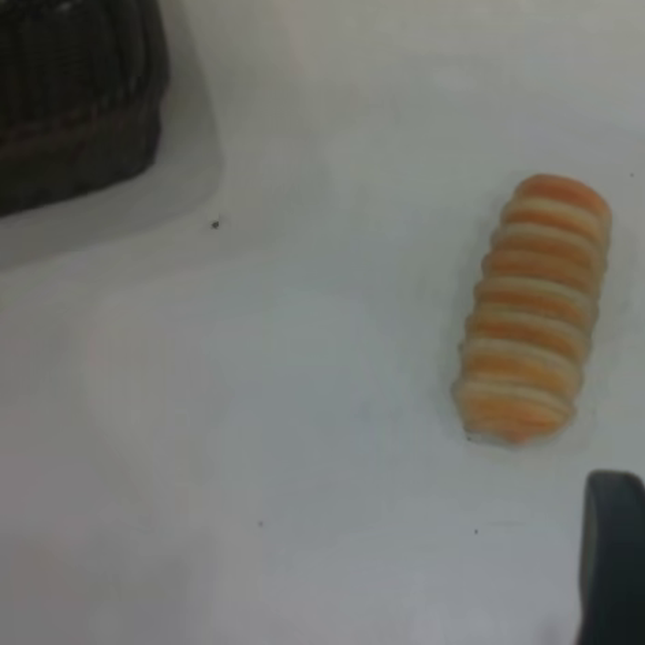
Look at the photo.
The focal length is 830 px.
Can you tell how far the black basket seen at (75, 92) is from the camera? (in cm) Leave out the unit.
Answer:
45.5
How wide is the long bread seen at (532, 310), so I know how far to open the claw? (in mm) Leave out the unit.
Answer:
62
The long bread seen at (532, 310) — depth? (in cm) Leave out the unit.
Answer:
40.7
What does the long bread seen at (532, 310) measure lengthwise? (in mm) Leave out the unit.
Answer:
143
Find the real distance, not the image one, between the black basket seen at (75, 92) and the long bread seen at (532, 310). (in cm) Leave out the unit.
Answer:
27.4
